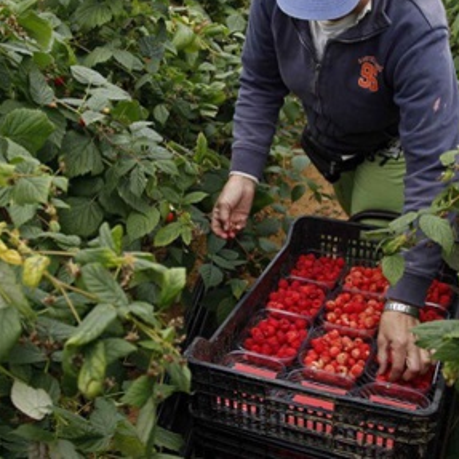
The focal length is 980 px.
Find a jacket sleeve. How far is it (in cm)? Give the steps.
Location: (426, 143)
Endpoints: (416, 303), (432, 27)
Span in the image = √((432 − 416)² + (303 − 27)²) = 276 px
Actual span ≈ 52.3 cm
Distance = focal length × actual span / span in the image = 980 × 52.3 / 276 = 185.7 cm
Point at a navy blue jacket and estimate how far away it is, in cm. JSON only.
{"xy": [359, 91], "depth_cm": 202.4}
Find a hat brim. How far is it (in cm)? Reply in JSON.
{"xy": [315, 0], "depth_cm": 179.1}
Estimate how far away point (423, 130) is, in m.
1.850
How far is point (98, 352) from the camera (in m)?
1.203
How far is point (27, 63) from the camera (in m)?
1.764
